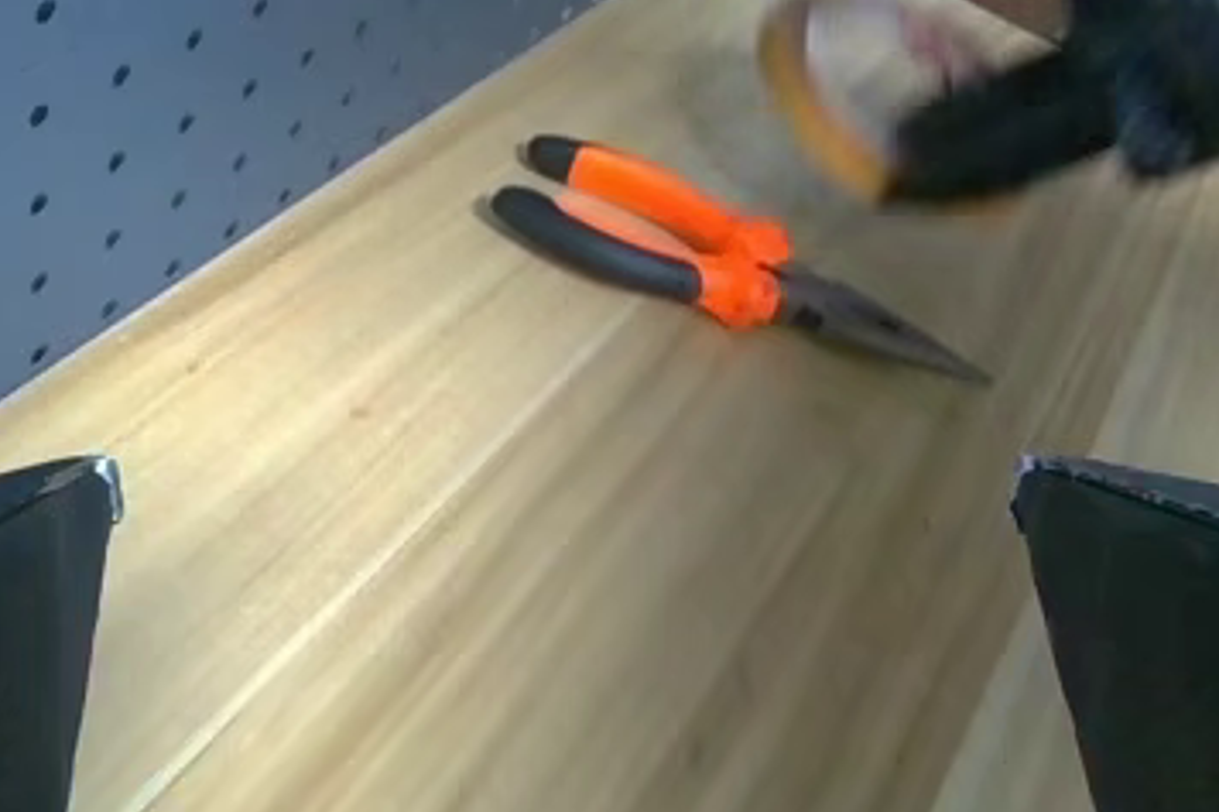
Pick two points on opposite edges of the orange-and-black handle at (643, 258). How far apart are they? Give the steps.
Actual size ≈ 9.3 cm
Edges: (489, 204), (780, 307)
Size in pixels = √((780 − 489)² + (307 − 204)²) = 309 px
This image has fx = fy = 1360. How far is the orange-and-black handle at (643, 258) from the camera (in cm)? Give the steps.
Distance = focal length × actual size ÷ size in pixels = 1360 × 9.3 ÷ 309 = 40.9 cm
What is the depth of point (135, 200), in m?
0.334
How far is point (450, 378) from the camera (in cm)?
37.2
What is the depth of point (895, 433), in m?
0.396
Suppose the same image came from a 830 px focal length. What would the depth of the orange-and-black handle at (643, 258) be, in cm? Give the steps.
Distance = focal length × actual size ÷ size in pixels = 830 × 9.3 ÷ 309 = 25.0 cm
